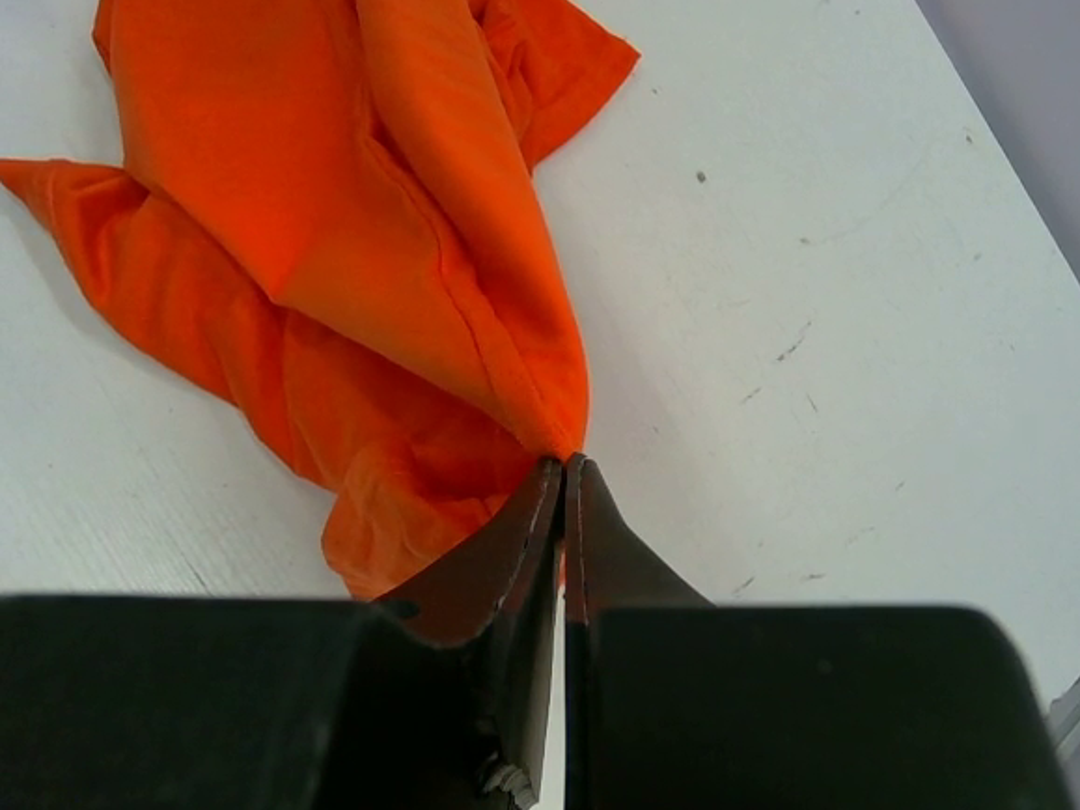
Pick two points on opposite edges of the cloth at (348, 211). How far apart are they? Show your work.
True size ≈ 26.6 cm
Opposite edges: (175, 369), (573, 8)
Size in pixels = √((573 − 175)² + (369 − 8)²) = 537 px
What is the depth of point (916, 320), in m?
0.45
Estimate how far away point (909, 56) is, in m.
0.48
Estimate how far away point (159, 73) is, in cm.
29.8
